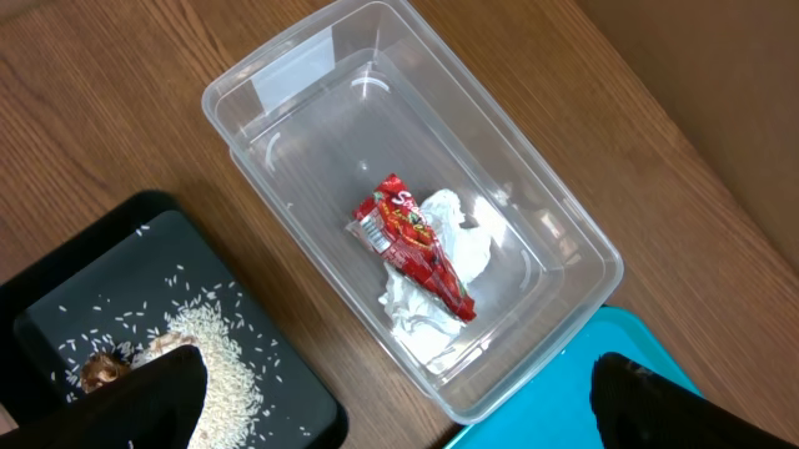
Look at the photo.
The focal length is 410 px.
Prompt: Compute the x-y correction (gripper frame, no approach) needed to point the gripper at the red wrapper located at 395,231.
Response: Left by 0.005 m, down by 0.080 m

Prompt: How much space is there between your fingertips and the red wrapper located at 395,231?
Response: Roughly 0.243 m

